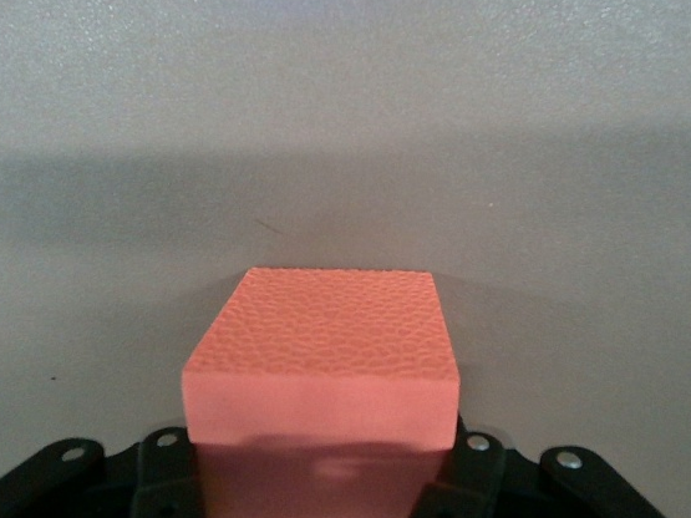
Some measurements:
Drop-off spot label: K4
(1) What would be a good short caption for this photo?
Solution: Textured block between black gripper fingers
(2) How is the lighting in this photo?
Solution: The light is soft and a bit dim, with a faint shadow band across the grey surface.
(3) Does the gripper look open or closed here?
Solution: Partly open, around a block
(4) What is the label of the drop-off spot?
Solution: The drop-off spot is labelled K4.
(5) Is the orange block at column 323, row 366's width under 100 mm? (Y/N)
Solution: Y.
